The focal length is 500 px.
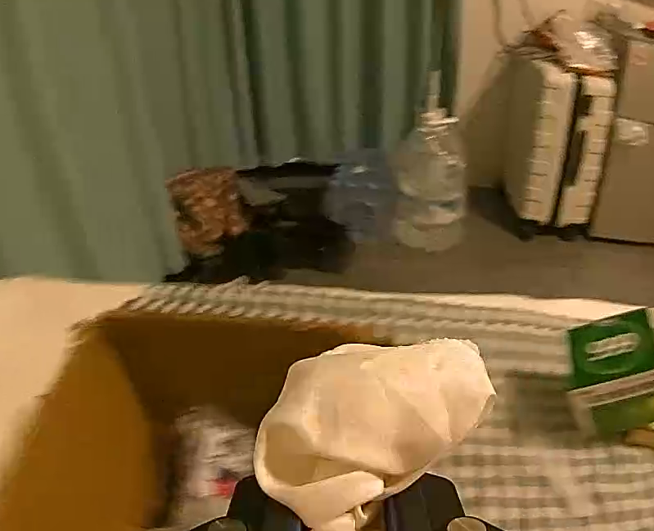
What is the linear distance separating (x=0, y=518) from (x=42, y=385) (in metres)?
0.287

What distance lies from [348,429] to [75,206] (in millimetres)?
1013

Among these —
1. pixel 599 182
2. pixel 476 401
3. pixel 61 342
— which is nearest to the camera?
pixel 476 401

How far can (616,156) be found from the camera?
149.6 cm

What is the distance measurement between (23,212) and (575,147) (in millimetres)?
1577

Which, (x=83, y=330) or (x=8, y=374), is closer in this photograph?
(x=83, y=330)

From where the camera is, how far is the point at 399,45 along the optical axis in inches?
71.98

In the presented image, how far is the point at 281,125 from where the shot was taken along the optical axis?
2.061 meters

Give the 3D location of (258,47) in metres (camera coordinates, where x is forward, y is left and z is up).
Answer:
(1.852, 0.272, 0.864)

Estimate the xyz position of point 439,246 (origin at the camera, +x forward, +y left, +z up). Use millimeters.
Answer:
(1640, -368, 64)

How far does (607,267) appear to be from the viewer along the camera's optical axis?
1591mm

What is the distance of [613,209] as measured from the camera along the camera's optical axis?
1.618 meters

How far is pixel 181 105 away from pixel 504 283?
121.3 cm

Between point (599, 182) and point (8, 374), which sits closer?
point (8, 374)

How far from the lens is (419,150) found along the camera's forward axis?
4.970 ft

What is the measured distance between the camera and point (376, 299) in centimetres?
52.1

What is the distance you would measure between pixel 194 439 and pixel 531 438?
11.21 inches

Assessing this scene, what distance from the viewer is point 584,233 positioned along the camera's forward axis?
1725mm

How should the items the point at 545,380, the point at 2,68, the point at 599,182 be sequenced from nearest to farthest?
the point at 545,380 → the point at 2,68 → the point at 599,182

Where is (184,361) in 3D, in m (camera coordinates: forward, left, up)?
(0.356, 0.105, -0.069)

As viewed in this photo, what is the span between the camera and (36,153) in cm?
82.3

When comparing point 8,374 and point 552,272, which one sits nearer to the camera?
point 8,374

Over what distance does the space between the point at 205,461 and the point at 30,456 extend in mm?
140
